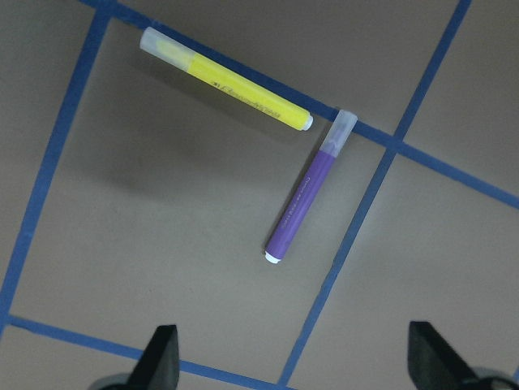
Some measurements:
fingertips to the pen at pixel (290, 221) - 0.126 metres
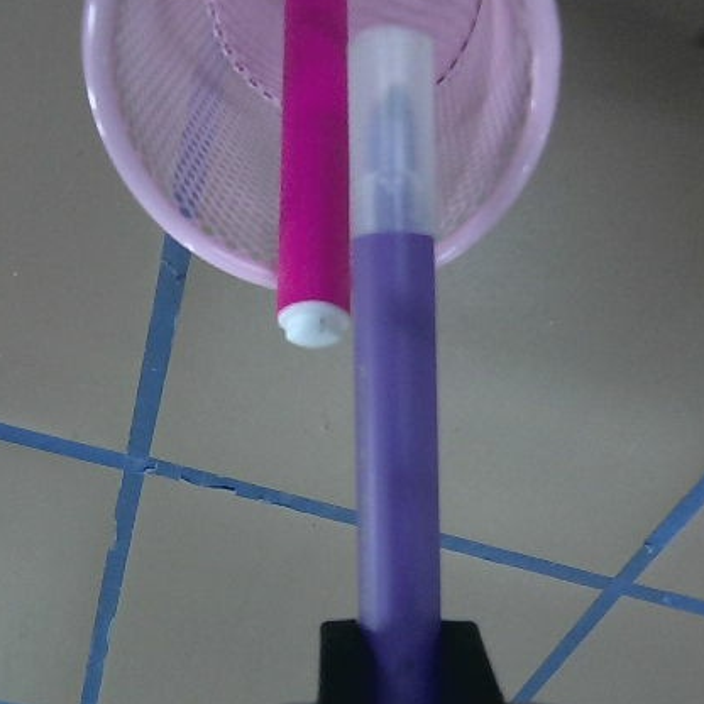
fingertips to the pink pen - 0.084 metres
